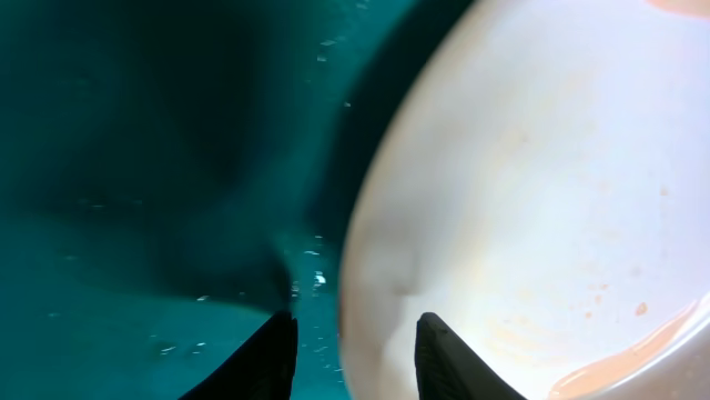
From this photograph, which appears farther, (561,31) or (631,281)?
(631,281)

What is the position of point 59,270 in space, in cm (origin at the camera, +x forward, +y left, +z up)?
(8.2, 6.9, -1.6)

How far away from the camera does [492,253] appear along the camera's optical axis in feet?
0.36

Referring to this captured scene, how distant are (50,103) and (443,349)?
0.298 ft

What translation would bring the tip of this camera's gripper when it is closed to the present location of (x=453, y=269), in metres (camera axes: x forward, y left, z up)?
(0.013, -0.030, 0.013)

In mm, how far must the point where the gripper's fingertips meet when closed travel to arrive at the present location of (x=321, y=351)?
23

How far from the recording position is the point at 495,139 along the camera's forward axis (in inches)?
3.77

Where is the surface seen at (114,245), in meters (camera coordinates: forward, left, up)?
(0.083, 0.056, -0.010)

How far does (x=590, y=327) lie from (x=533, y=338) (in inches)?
1.06

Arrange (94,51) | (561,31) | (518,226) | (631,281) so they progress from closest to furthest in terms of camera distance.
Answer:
(94,51)
(561,31)
(518,226)
(631,281)

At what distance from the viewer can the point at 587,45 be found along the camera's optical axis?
0.302ft

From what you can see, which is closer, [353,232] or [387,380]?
[353,232]

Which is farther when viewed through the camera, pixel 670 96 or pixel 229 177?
pixel 670 96

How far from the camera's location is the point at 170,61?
0.234ft

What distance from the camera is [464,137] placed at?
0.09 meters

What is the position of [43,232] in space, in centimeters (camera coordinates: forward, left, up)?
(7.8, 6.9, -0.7)

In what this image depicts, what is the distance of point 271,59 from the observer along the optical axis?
7.6 cm

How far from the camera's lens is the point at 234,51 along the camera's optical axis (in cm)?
7.3

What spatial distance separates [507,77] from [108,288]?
0.11 metres

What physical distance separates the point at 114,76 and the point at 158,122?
0.01 metres

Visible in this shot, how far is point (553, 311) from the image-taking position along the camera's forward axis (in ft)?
0.42

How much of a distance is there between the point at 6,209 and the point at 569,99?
5.36 inches

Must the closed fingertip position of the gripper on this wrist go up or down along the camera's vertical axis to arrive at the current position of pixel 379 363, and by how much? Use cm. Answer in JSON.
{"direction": "down", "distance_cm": 1.9}

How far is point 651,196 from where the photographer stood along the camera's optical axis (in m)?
0.12

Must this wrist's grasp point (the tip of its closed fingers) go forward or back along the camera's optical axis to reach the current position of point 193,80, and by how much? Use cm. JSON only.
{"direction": "back", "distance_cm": 2.2}

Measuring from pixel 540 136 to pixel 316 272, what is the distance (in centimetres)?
7.2

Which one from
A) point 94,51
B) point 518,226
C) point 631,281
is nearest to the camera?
point 94,51
